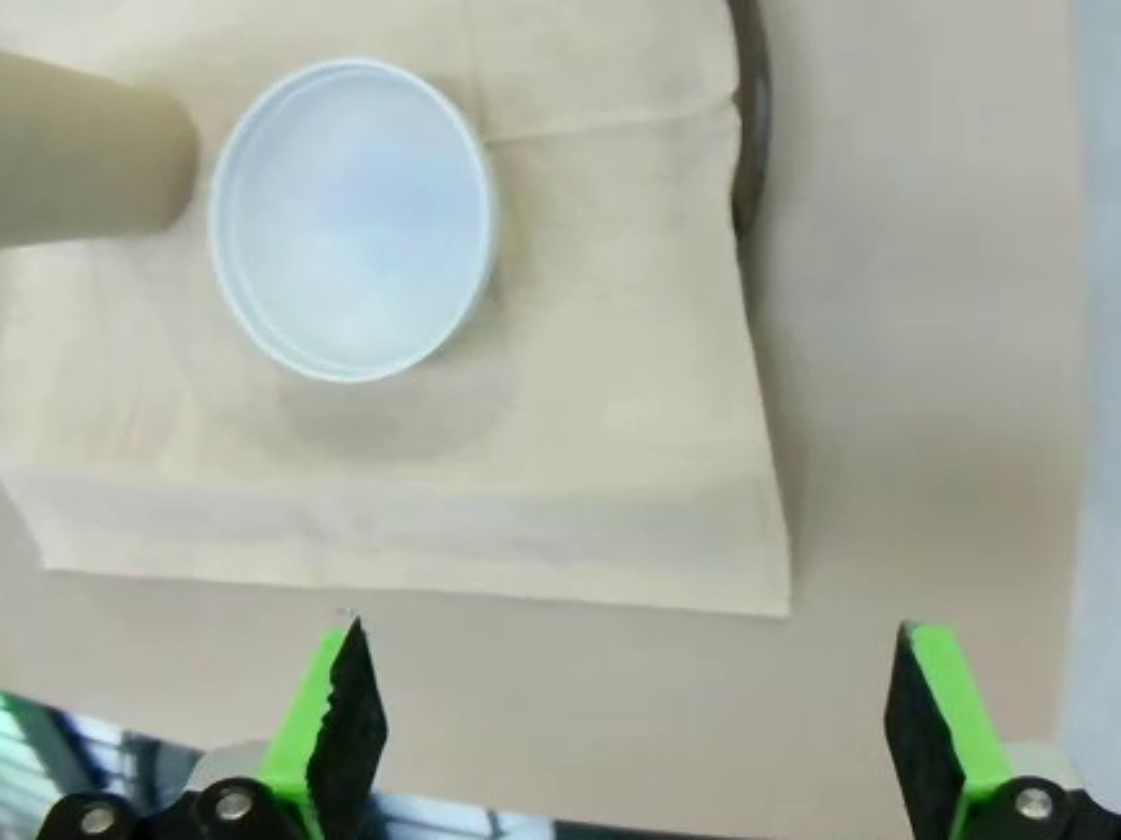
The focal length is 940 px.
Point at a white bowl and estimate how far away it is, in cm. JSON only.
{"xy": [354, 220], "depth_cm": 35.8}
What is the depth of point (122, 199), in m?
0.345
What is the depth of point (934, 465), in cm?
33.3
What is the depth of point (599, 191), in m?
0.342
